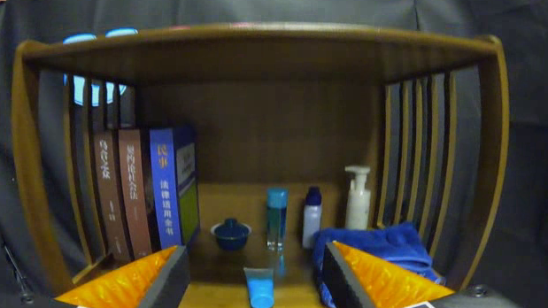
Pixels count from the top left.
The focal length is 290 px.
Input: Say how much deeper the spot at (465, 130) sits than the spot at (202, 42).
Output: 51.6 centimetres
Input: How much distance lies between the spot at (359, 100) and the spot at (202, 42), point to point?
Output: 41.8 centimetres
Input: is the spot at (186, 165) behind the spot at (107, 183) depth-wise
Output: Yes
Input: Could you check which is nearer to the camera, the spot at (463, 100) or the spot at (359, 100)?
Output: The spot at (359, 100)
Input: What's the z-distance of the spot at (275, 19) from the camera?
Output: 83.0 centimetres
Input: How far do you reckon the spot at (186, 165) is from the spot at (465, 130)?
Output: 81.4 centimetres
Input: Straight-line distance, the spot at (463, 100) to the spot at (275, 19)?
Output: 67.1 centimetres
